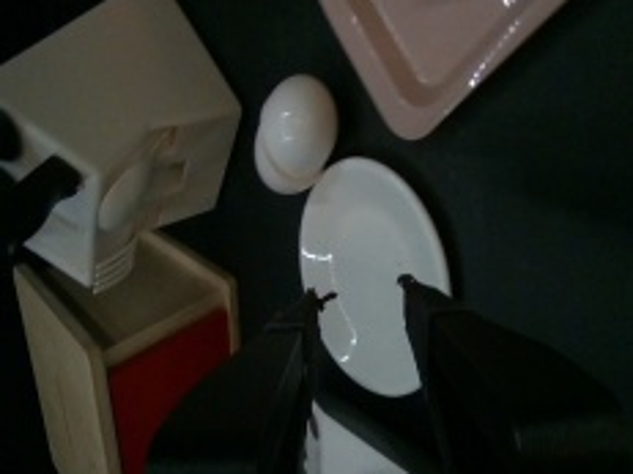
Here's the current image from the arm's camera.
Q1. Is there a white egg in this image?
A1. yes

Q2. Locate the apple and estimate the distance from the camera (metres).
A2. I don't see an apple.

